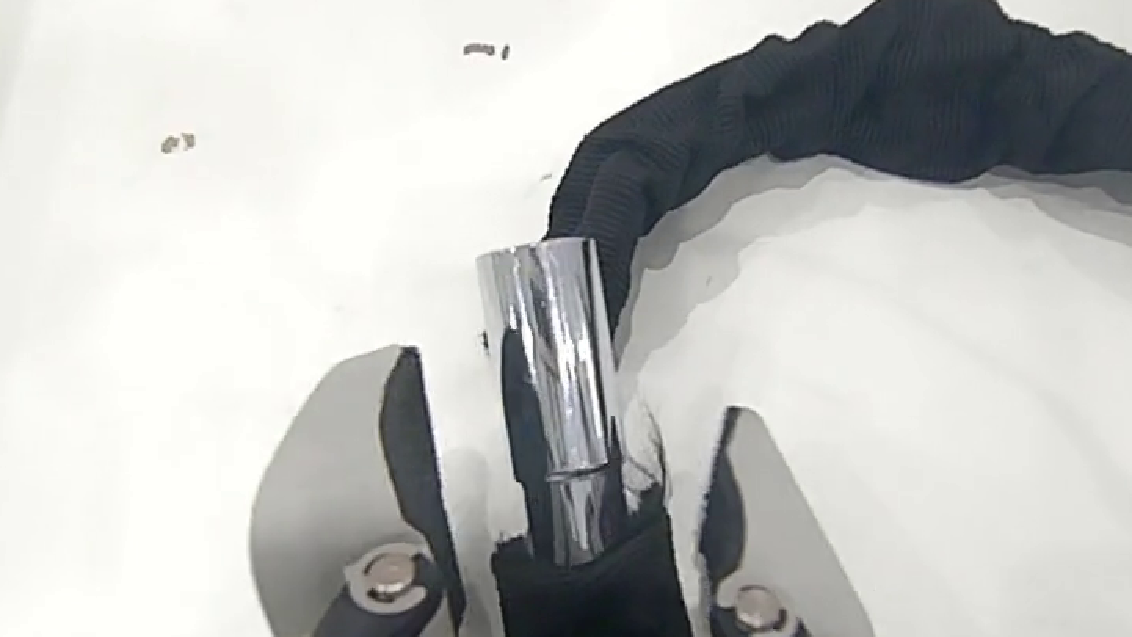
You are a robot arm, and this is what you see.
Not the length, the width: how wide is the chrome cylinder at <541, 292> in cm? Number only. 2
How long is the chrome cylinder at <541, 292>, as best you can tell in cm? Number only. 5
